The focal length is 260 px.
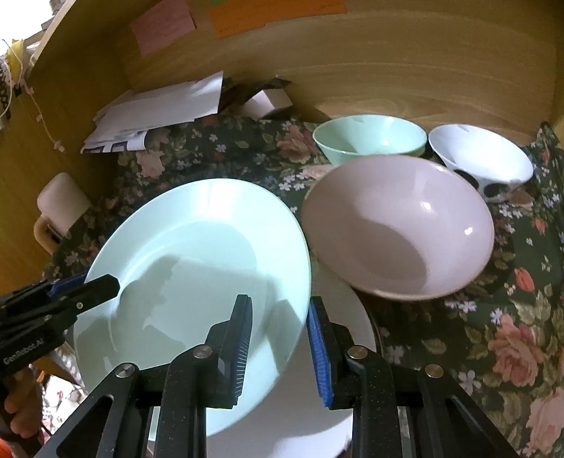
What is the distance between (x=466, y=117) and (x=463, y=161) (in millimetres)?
75

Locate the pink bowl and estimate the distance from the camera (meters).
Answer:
(399, 229), 0.229 meters

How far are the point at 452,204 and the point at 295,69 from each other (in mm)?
294

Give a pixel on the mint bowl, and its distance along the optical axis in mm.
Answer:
(368, 137), 348 mm

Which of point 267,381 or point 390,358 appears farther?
point 390,358

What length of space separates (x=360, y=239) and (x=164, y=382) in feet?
0.666

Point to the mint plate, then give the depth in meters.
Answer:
(200, 266), 0.167 meters

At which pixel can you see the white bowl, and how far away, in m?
(482, 158), 0.263 m

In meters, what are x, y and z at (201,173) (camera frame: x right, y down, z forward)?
(-0.129, -0.091, 0.390)

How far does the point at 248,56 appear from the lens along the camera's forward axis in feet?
1.108

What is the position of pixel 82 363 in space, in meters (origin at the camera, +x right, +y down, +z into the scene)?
(-0.138, 0.091, 0.117)

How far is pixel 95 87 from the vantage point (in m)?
0.357

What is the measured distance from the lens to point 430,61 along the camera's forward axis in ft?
0.808

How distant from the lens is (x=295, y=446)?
0.112m

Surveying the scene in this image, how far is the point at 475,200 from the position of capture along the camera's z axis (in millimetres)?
171

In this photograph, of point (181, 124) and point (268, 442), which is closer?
point (268, 442)

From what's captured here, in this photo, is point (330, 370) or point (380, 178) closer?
point (330, 370)

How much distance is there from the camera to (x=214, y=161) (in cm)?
36.9

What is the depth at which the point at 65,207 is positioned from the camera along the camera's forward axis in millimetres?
300

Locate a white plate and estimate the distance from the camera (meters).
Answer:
(283, 448), 0.113 meters

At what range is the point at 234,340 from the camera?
85 mm

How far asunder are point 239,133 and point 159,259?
0.719 ft
